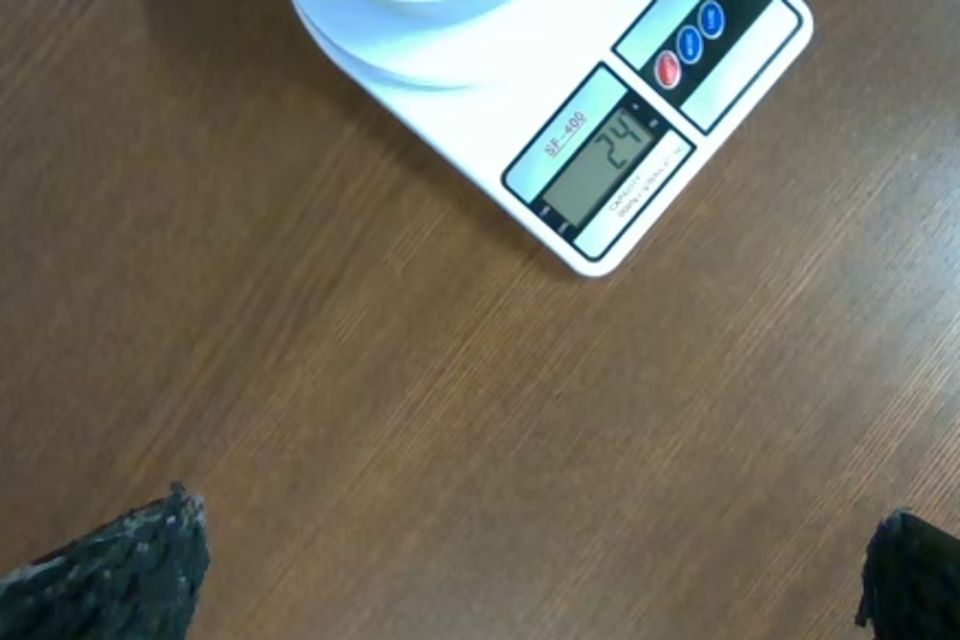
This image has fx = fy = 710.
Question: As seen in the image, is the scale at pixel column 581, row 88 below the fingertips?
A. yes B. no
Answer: B. no

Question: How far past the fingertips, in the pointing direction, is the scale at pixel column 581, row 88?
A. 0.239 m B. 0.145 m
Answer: A. 0.239 m

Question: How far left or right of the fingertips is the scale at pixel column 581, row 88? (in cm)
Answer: right by 1.5 cm

